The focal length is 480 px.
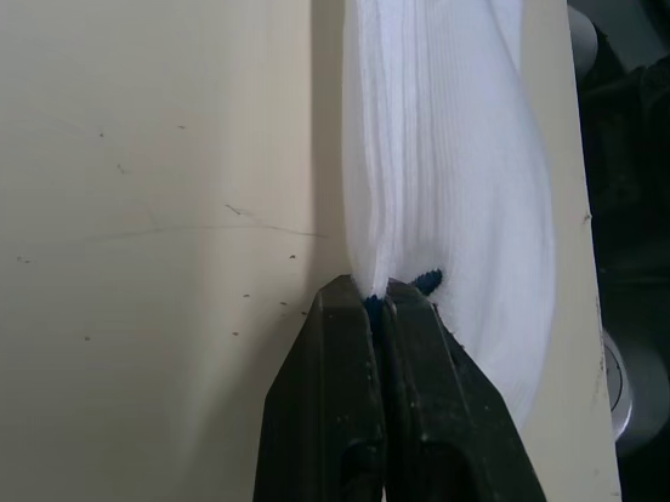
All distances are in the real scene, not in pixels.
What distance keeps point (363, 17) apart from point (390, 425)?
0.09 m

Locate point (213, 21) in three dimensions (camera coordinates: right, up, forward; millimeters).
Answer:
(-26, 50, 101)

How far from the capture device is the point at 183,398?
80 millimetres

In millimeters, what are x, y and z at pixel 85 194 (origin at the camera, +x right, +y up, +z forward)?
(-44, 10, 82)

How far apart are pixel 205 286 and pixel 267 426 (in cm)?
3.4

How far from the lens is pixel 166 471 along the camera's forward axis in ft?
0.25

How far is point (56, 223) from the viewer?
0.259ft

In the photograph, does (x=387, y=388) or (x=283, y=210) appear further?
(x=283, y=210)

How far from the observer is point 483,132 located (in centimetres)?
11.1

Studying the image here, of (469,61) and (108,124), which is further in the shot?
(469,61)

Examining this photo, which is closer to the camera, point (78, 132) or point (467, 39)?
point (78, 132)

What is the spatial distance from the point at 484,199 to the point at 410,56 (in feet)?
0.12

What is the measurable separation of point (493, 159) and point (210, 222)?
0.215 ft

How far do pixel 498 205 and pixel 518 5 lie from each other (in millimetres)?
109

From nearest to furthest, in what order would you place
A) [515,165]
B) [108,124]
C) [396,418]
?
[396,418] → [108,124] → [515,165]

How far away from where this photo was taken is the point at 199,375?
0.08 m

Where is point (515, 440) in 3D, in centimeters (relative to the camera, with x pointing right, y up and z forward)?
(2.3, -2.4, 6.1)

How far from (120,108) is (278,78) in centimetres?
3.4

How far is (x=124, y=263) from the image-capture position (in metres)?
0.08

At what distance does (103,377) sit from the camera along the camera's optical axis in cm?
7.6

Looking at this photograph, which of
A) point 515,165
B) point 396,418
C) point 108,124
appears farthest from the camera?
point 515,165

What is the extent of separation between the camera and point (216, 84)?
0.10 metres

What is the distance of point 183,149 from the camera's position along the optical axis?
9.2cm
